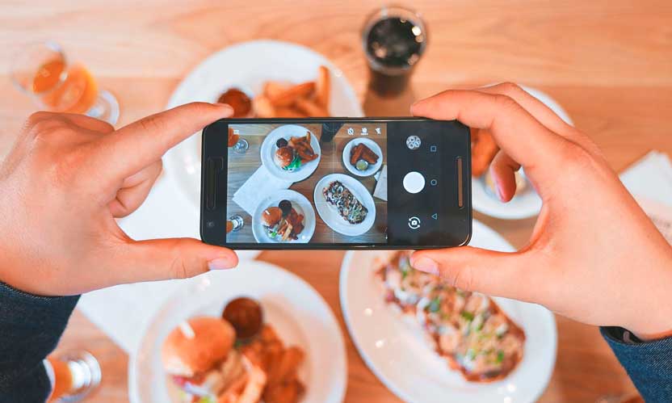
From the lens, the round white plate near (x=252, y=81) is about 34.1 in away.
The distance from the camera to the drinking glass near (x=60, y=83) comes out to 32.9 in.
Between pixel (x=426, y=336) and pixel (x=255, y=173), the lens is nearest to pixel (x=255, y=173).
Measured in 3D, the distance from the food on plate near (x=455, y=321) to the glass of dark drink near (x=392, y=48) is 13.4 in.
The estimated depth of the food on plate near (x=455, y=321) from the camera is 33.3 in.
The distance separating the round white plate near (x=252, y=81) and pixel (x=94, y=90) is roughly 7.6 in.
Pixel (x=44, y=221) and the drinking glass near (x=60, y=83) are 10.7 in apart.
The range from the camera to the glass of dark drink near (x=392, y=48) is 33.2 in.
